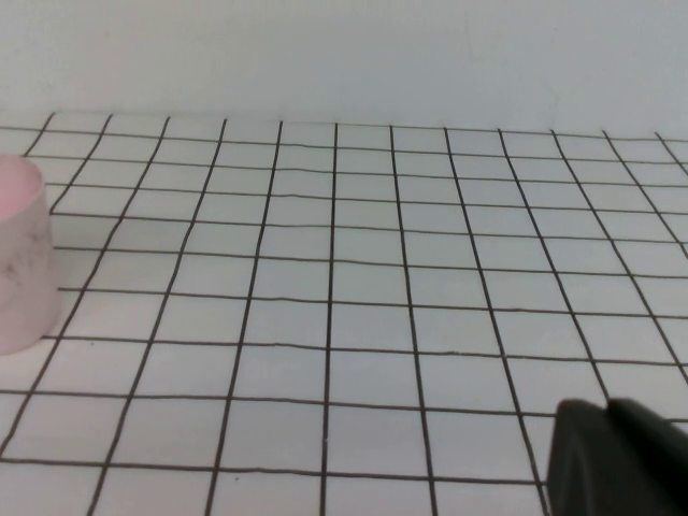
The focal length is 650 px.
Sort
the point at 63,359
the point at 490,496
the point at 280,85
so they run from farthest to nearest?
the point at 280,85
the point at 63,359
the point at 490,496

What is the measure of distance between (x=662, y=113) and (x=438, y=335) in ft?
1.16

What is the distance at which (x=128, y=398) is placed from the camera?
0.32 m

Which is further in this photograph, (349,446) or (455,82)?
(455,82)

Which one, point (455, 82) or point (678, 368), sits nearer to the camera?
point (678, 368)

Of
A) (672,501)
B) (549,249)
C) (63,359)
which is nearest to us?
(672,501)

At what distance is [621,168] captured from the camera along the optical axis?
0.54m

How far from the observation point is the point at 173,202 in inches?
17.87

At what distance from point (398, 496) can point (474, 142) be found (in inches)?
13.81

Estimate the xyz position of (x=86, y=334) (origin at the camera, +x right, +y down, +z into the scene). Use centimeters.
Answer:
(-13.6, 3.4, 35.0)

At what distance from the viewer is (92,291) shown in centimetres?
37.7

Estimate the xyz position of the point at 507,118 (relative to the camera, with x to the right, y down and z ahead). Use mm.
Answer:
(145, -134, 573)

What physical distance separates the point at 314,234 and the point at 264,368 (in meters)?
0.12

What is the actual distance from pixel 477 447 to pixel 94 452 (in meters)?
0.18

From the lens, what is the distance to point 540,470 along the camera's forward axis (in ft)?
1.00

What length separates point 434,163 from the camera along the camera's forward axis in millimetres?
524

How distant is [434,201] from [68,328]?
264 millimetres

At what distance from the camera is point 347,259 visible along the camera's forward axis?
0.42 meters

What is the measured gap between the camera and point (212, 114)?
21.84 inches

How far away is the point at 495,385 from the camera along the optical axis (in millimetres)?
345

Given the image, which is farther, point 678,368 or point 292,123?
point 292,123

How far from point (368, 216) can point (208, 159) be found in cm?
13.7

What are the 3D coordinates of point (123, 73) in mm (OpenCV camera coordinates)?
(-176, -159, 529)
